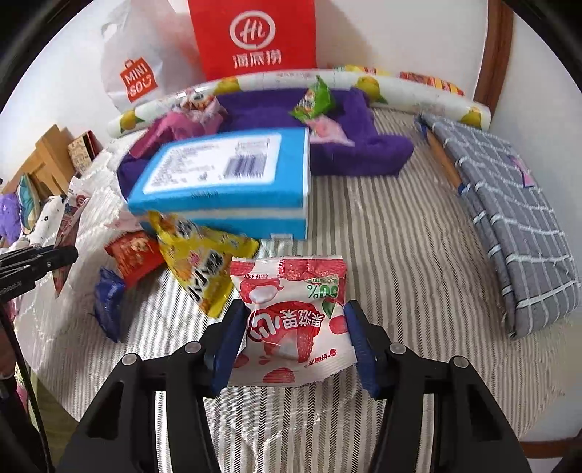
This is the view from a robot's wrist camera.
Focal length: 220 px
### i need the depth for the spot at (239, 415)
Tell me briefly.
The spot at (239, 415) sits 0.115 m from the camera.

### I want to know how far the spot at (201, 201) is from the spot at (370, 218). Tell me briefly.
The spot at (201, 201) and the spot at (370, 218) sit about 0.145 m from each other.

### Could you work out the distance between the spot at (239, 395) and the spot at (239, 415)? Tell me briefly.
The spot at (239, 395) and the spot at (239, 415) are 0.015 m apart.

